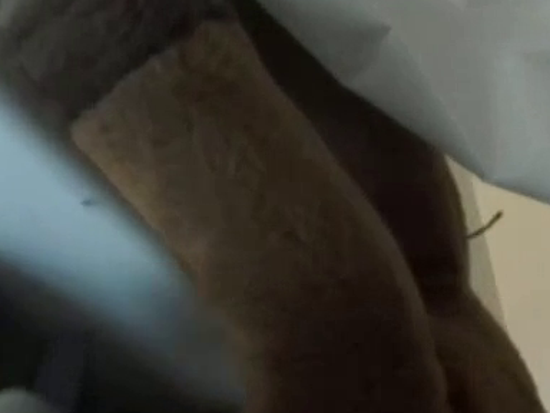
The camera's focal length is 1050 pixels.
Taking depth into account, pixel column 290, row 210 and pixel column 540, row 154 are 53 millimeters apart.
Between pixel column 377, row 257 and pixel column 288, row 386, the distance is 20 millimeters.
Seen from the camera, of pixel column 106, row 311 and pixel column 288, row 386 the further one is pixel column 106, row 311.
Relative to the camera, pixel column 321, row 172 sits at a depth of 137 millimeters.
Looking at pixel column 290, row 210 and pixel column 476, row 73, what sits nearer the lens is pixel column 290, row 210.
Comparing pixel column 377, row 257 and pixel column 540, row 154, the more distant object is pixel column 540, row 154.
